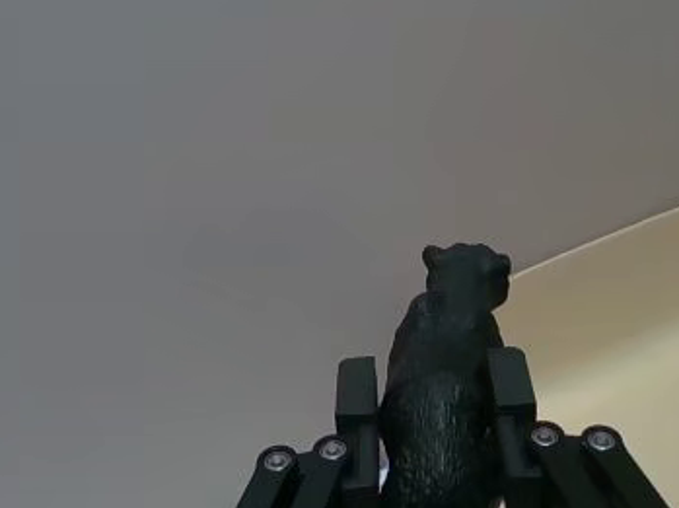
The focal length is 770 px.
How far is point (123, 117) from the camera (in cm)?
24.3
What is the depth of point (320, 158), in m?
0.285
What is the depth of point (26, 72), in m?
0.223
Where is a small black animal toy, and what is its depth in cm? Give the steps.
Position in the image: (444, 386)
Endpoints: (387, 391), (491, 395)
Apparent span = √((491 - 387)² + (395 - 391)²) = 104 px
Actual span ≈ 2.2 cm
Distance = focal length × actual span / apparent span = 770 × 2.2 / 104 = 16.3 cm
